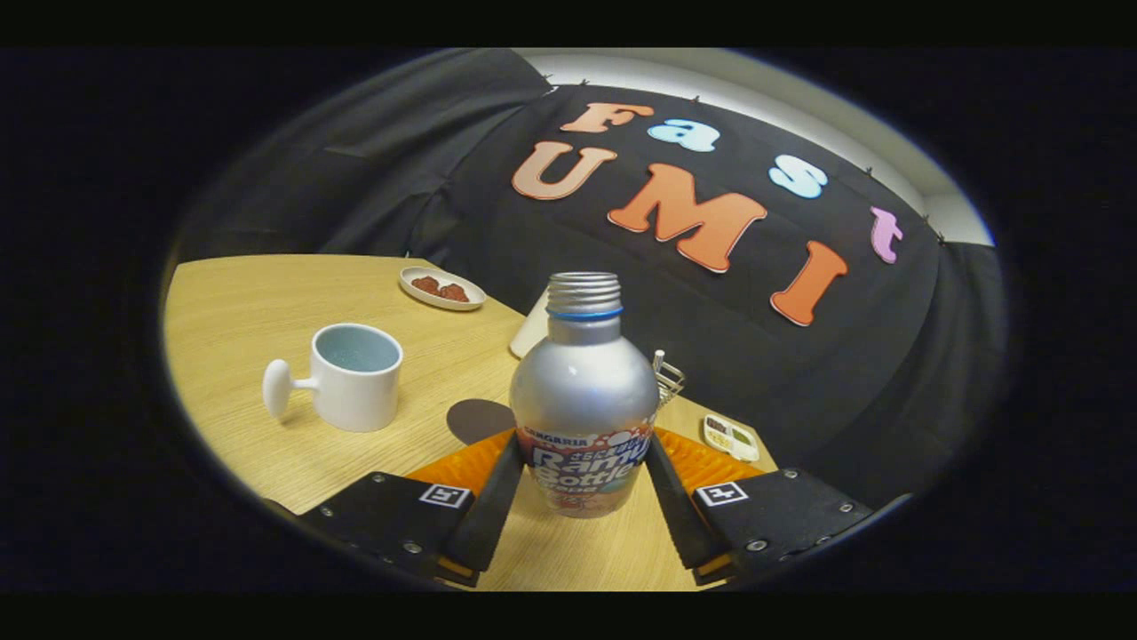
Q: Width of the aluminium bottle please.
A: It's about 5.9cm across.
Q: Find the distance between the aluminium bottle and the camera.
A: Close to 10.0cm.
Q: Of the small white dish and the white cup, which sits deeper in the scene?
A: It would be the small white dish.
